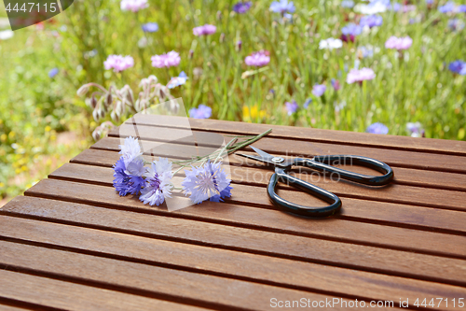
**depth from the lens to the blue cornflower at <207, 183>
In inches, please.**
21.8 inches

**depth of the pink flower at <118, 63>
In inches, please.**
32.6 inches

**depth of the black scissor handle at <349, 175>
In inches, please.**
22.9 inches

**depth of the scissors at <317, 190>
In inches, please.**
21.9 inches

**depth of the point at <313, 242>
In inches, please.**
19.8 inches

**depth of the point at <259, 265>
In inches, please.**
18.9 inches

